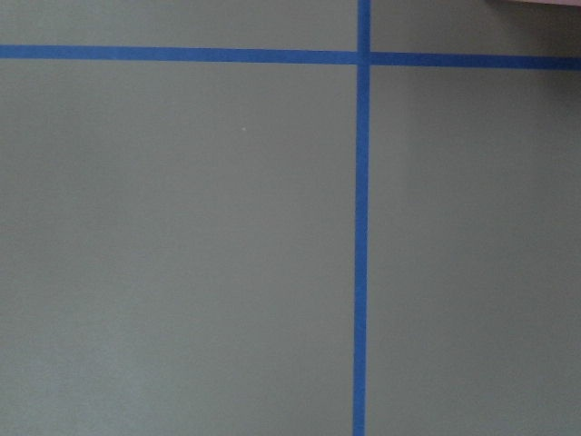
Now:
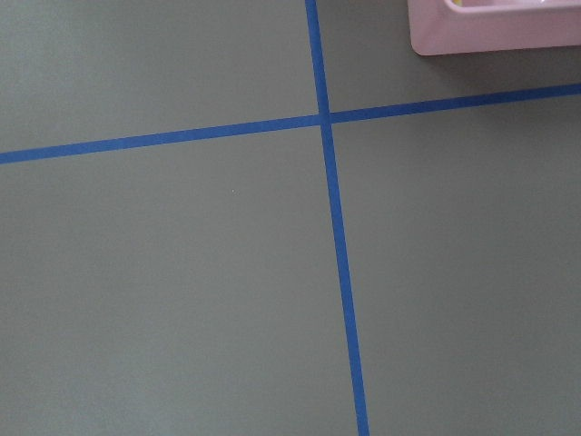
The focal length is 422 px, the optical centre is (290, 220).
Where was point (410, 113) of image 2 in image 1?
[465, 67]
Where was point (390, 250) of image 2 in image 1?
[417, 223]
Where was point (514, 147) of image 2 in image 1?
out of view
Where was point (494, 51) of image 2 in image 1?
out of view
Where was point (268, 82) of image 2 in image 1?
[302, 4]
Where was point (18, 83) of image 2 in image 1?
out of view
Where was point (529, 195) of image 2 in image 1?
out of view
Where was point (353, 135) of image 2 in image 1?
[394, 83]
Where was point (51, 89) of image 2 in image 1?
out of view
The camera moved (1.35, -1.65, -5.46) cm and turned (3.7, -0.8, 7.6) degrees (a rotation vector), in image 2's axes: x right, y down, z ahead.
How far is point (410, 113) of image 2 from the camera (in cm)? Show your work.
In image 1: (465, 67)
Lens distortion: small
With the camera's turn undone = (465, 67) rotated by (-3.7, 0.8, -7.6) degrees = (448, 75)
Disparity in x = 448 - 410 = 38 px
Pixels from centre = 448 - 290 = 158 px
Depth = (focal length * move right - pixels from centre * move ahead) / disparity = (422 * 1.35 - 158 * (-5.46)) / 38 = (569.7 - (-862.68)) / 38 = 1432.38 / 38 = 37.7 cm
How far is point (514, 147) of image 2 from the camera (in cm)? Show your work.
In image 1: out of view, so can't triangulate
Depth by eye ≈ 38.4 cm
